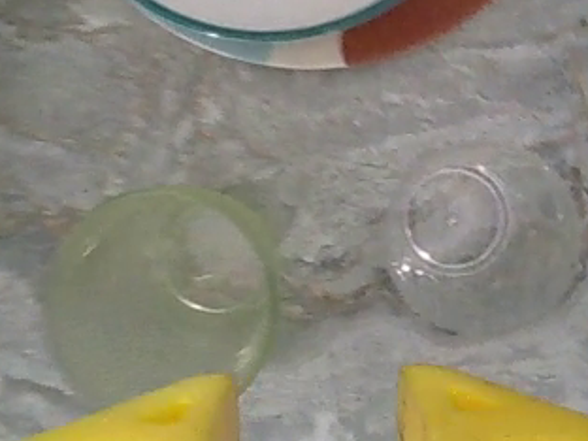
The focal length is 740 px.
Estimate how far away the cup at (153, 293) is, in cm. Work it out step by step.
Actual size ≈ 8.0 cm
Endpoints: (42, 308), (278, 278)
Apparent size = √((278 − 42)² + (308 − 278)²) = 238 px
Depth = focal length × actual size / apparent size = 740 × 8.0 / 238 = 24.9 cm
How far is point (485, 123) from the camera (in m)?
0.355
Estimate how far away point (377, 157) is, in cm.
35.7
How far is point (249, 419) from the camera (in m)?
0.355
